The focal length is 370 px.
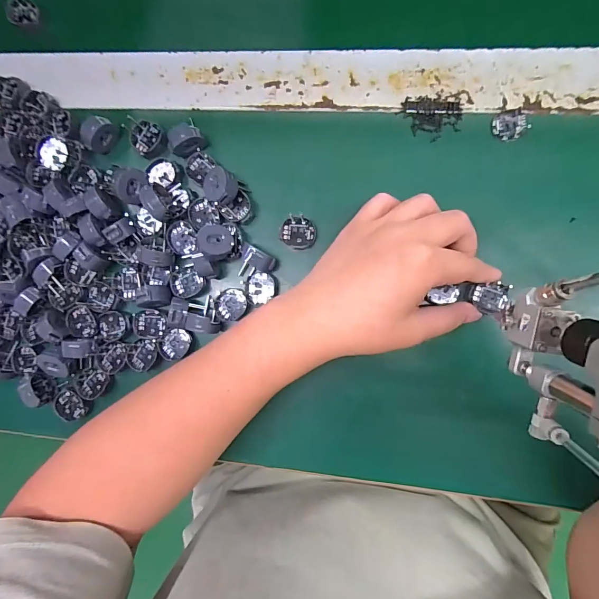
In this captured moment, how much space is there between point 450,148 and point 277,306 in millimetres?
187

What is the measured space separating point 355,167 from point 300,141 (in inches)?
1.97

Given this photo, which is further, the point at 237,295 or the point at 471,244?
the point at 237,295

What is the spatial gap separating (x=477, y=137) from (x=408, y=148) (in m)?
0.052

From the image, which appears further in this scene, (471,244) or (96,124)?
(96,124)

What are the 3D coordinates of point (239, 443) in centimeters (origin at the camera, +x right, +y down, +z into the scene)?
(-4.7, 11.4, 29.3)

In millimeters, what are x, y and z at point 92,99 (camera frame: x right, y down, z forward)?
(-183, -177, 328)

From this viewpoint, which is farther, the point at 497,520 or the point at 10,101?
the point at 497,520

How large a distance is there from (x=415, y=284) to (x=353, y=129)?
0.149 metres

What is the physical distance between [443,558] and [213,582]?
0.632ft

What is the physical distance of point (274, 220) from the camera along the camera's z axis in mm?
313

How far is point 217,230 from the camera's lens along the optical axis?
0.939ft

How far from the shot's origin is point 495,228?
0.955 ft

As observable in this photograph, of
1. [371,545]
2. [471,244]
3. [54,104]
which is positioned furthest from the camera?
[54,104]

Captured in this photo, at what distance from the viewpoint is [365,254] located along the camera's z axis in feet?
0.810

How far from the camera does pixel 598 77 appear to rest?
275 mm

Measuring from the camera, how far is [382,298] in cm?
23.4

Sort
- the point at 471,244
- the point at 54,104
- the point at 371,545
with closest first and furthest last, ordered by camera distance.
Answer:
1. the point at 471,244
2. the point at 371,545
3. the point at 54,104

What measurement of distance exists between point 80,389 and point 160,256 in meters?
0.136

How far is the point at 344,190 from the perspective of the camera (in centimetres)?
30.8

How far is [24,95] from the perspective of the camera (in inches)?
12.69

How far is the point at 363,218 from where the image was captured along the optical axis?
0.275m

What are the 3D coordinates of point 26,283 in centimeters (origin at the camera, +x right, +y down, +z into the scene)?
(-23.2, -1.3, 31.6)
